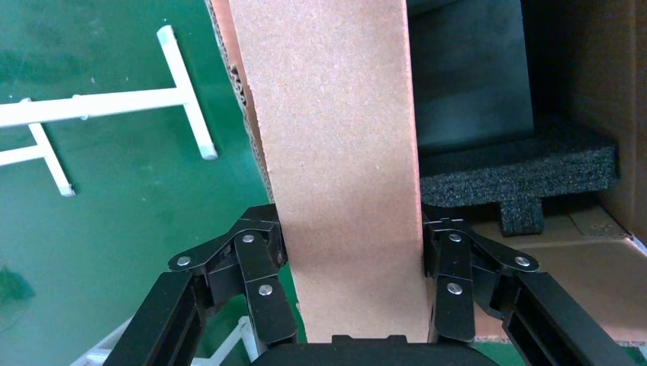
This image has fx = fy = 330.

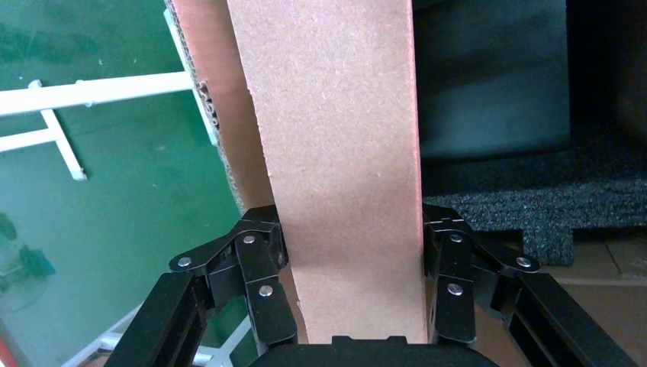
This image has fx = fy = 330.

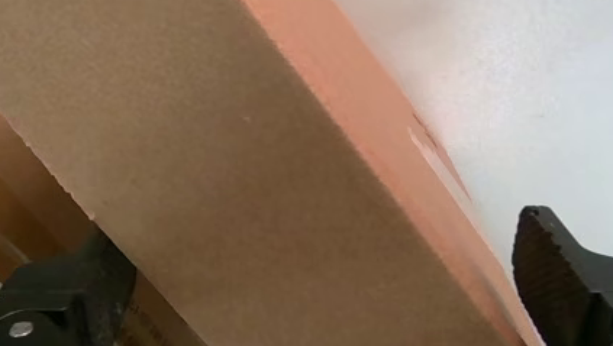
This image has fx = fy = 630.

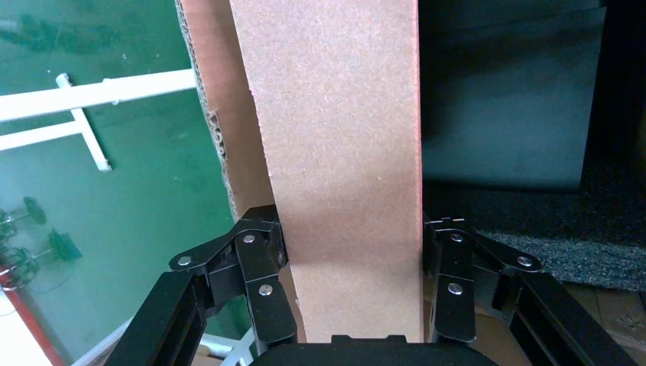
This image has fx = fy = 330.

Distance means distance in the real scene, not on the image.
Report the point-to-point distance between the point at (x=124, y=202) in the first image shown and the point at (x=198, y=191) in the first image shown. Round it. ~39 cm
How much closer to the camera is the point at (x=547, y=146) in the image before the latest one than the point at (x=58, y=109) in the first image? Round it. 38 cm
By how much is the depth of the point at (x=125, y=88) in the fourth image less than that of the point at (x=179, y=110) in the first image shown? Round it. 34 cm
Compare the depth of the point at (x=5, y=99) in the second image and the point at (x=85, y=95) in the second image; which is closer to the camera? The point at (x=5, y=99) in the second image
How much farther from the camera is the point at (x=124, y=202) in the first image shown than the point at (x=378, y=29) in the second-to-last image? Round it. 101 cm
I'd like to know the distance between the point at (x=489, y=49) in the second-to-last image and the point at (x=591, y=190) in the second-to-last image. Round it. ~10 cm
